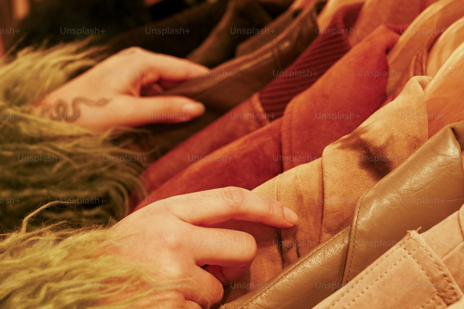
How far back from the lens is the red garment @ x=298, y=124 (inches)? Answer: Around 21.0 inches.
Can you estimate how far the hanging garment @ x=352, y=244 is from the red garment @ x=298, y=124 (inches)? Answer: Around 5.8 inches.
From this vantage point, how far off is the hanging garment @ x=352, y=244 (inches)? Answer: Around 16.9 inches.
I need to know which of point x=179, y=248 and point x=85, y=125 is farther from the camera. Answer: Point x=85, y=125.
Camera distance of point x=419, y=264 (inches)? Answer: Around 15.7 inches.
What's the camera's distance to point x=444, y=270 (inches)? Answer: Around 15.7 inches.
